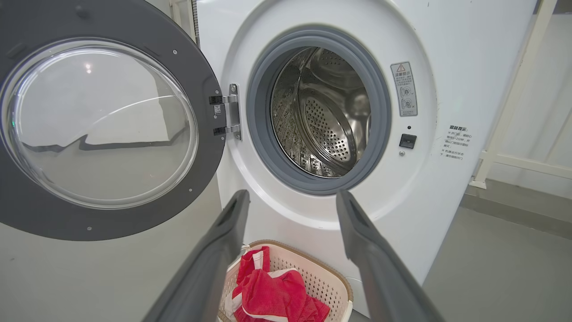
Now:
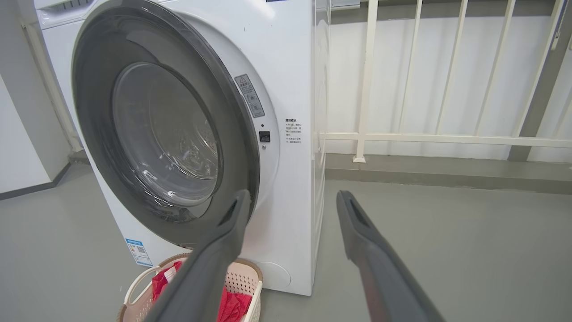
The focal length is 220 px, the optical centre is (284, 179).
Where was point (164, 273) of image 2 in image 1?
[253, 255]
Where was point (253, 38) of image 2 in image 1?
[439, 16]
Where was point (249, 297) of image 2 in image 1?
[327, 308]
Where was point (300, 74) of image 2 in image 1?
[496, 71]
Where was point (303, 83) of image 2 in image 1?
[496, 83]
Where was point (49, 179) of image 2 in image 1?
[168, 138]
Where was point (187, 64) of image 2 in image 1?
[353, 42]
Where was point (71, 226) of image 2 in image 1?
hidden
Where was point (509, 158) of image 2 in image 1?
out of view
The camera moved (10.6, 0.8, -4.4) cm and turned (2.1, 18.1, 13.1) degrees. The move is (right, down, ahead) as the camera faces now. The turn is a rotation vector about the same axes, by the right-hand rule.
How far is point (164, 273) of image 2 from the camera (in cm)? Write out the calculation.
Match in image 1: (253, 255)
Lens distortion: small
With the camera's turn undone = (253, 255) rotated by (-2.1, -18.1, -13.1) degrees = (198, 285)
Parallax in x = 198 - 164 = 34 px
Pixels from centre = 198 - 284 = -86 px
Depth = (focal length · move right - pixels from centre · move ahead) / parallax = (220 · 10.6 - (-86) · (-4.4)) / 34 = (2332 - 378.4) / 34 = 1953.6 / 34 = 57.5 cm
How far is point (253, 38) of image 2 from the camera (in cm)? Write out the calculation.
Match in image 1: (439, 16)
Lens distortion: too large to triangulate
Estimated depth ≈ 36.4 cm
